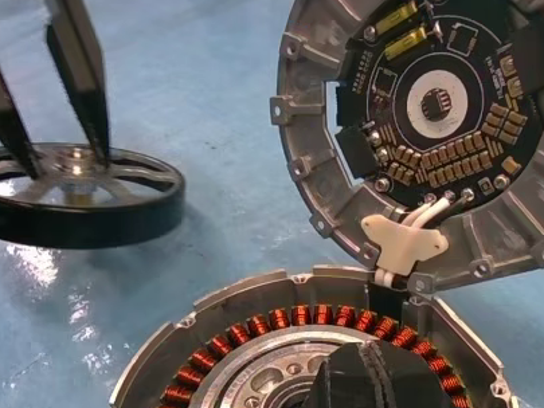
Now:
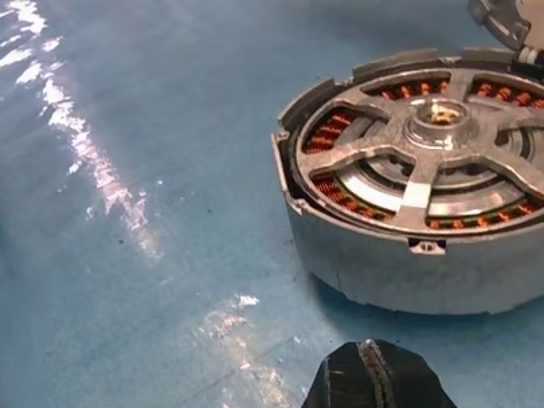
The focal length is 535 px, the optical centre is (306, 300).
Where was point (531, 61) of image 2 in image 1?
[387, 284]
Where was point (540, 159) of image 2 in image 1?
out of view
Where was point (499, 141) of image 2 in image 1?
hidden
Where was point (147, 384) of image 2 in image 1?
out of view
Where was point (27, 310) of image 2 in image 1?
out of view
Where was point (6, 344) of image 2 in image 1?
out of view
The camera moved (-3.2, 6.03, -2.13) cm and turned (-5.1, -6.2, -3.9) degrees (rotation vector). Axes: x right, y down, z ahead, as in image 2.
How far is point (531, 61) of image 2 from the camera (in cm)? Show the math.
In image 1: (387, 284)
Lens distortion: small
Corrected for the turn = (387, 284) rotated by (5.1, 6.2, 3.9) degrees = (451, 243)
Parallax in y = 243 - 61 = 182 px
Pixels from centre = 243 - 300 = -57 px
Depth = (focal length · move down - pixels from centre · move ahead) / parallax = (535 · 6.03 - (-57) · (-2.13)) / 182 = (3226.05 - 121.41) / 182 = 3104.64 / 182 = 17.1 cm
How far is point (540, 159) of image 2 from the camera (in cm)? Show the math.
In image 1: out of view, so can't triangulate
Estimated depth ≈ 14.7 cm
